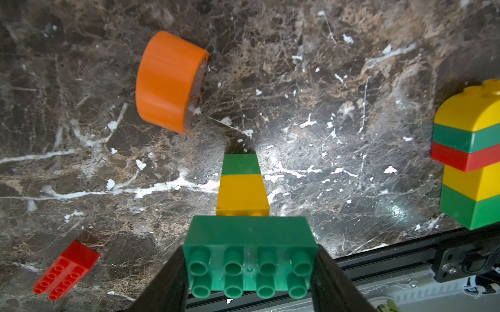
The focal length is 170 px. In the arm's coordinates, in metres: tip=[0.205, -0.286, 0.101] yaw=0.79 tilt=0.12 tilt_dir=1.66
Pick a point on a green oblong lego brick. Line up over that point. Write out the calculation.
Green oblong lego brick: pixel (250, 243)
Where the gripper would land: (248, 255)
Gap right in the picture ≈ 0.000 m
Gap up in the picture ≈ 0.018 m
Picture right, in the arm's axes = (cos(yaw), sin(yaw)) = (cos(0.79), sin(0.79)) = (0.704, 0.710)
Picture up, in the arm's axes = (-sin(yaw), cos(yaw)) = (-0.710, 0.704)
Move = gap right × picture right + gap up × picture up = 0.000 × (0.704, 0.710) + 0.018 × (-0.710, 0.704) = (-0.013, 0.013) m
Target = tip + move = (0.205, -0.286) + (-0.013, 0.013) = (0.192, -0.273) m
Distance to move = √((-0.013)² + 0.013²) = 0.018 m
Lined up before moving (within 0.02 m)? 0.018 < 0.02, so yes
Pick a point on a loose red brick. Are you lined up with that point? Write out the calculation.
Loose red brick: pixel (66, 270)
Where the gripper would land: (248, 255)
Gap right in the picture ≈ -0.191 m
Gap up in the picture ≈ -0.093 m
Picture right, in the arm's axes = (cos(yaw), sin(yaw)) = (cos(0.79), sin(0.79)) = (0.704, 0.710)
Picture up, in the arm's axes = (-sin(yaw), cos(yaw)) = (-0.710, 0.704)
Move = gap right × picture right + gap up × picture up = -0.191 × (0.704, 0.710) + (-0.093) × (-0.710, 0.704) = (-0.068, -0.201) m
Target = tip + move = (0.205, -0.286) + (-0.068, -0.201) = (0.137, -0.487) m
Distance to move = √((-0.068)² + (-0.201)²) = 0.212 m
Lined up (within 0.02 m)? 0.212 ≥ 0.02, so no
